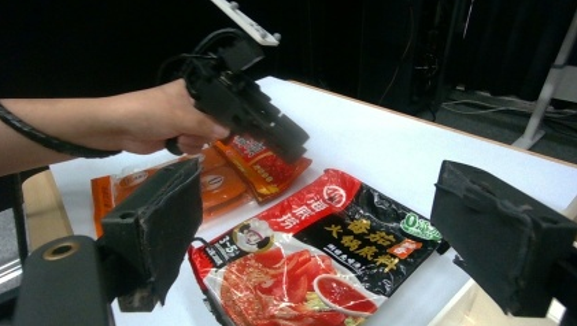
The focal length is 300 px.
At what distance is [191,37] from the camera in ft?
4.045

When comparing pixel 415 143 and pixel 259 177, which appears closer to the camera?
pixel 259 177

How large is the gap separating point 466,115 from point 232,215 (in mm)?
1847

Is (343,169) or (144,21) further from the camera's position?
(144,21)

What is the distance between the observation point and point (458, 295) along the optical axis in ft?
0.625

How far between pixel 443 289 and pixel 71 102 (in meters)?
0.376

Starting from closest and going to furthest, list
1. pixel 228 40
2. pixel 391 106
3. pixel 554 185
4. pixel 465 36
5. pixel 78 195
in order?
pixel 228 40 → pixel 554 185 → pixel 78 195 → pixel 391 106 → pixel 465 36

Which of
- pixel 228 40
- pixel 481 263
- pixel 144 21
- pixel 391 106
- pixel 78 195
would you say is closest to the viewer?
pixel 481 263

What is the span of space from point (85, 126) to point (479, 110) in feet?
6.783

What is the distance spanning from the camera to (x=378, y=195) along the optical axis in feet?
1.040

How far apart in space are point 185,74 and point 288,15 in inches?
56.19

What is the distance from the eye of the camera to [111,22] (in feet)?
3.368

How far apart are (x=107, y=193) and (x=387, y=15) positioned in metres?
1.400

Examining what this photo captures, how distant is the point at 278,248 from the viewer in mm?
275

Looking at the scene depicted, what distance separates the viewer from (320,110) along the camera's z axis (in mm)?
565

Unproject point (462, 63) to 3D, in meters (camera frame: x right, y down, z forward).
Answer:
(1.143, -0.653, 1.948)

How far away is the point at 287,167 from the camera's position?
0.390 m

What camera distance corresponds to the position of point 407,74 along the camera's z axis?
5.038ft

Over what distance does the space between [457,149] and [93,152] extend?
449mm

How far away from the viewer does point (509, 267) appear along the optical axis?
70 mm

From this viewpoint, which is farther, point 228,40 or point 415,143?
point 415,143

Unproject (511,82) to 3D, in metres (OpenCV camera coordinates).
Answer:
(1.383, -0.497, 1.836)

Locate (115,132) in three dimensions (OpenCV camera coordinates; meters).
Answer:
(-0.166, -0.030, 0.283)
